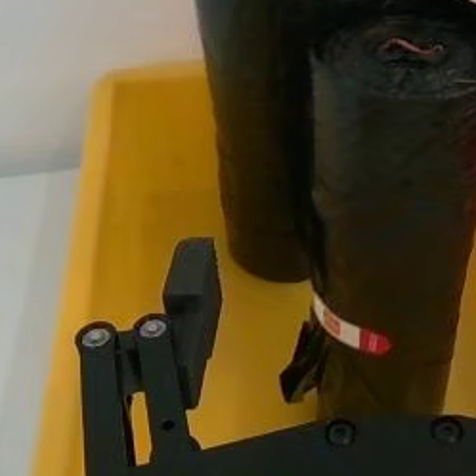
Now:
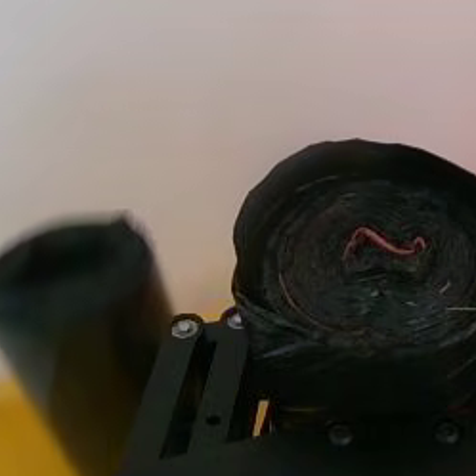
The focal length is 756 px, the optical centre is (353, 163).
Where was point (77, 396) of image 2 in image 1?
[252, 14]
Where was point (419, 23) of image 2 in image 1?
out of view
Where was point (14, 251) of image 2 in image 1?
out of view
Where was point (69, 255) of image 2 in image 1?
out of view
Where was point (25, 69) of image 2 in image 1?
out of view
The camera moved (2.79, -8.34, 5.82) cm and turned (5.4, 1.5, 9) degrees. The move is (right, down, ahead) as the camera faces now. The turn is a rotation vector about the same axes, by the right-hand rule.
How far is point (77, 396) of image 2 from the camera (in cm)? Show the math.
Same point in image 1: (252, 14)
Lens distortion: small
With the camera's turn undone = (252, 14) rotated by (-5.4, -1.5, -9) degrees = (217, 105)
Parallax in y = 105 - 396 = -291 px
Pixels from centre = 105 - 163 = -58 px
Depth = (focal length * move down - pixels from centre * move ahead) / parallax = (756 * (-8.34) - (-58) * 5.82) / (-291) = (-6305.04 - (-337.56)) / (-291) = -5967.48 / (-291) = 20.5 cm
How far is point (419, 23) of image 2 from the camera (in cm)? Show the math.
Same point in image 1: out of view, so can't triangulate
Depth: about 31.2 cm
